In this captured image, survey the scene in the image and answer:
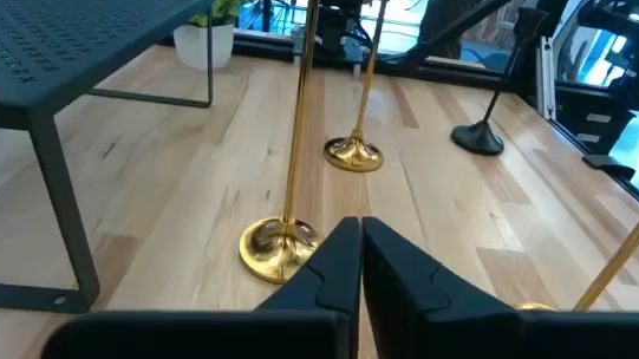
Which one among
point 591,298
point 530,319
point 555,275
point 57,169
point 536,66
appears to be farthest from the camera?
point 536,66

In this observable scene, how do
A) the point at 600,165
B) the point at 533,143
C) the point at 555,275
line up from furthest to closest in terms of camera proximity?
the point at 533,143, the point at 600,165, the point at 555,275

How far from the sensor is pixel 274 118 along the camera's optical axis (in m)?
0.495

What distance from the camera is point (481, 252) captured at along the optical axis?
33.0cm

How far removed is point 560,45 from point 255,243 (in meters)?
0.738

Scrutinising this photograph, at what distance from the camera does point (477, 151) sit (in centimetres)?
48.4

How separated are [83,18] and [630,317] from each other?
13.12 inches

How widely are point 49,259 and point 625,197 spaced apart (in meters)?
0.574

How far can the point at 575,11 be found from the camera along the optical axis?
2.293 feet

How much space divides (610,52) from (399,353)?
0.933 m

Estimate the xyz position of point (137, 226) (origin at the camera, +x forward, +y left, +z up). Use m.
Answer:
(0.306, 0.144, -0.037)

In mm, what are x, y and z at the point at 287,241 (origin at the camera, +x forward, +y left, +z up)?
(293, 24, -47)

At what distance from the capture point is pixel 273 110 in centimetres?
51.5

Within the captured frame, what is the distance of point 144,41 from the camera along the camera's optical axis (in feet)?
0.851

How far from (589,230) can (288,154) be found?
0.319 metres

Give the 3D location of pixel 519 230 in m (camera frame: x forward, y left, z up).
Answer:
(0.361, -0.191, -0.049)

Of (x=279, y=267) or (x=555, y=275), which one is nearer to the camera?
(x=279, y=267)

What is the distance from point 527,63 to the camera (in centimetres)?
68.4

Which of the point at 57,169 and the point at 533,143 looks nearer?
the point at 57,169

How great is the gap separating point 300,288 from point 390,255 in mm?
22

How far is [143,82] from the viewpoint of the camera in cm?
53.7

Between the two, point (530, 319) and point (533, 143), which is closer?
point (530, 319)

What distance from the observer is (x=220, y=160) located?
1.307ft
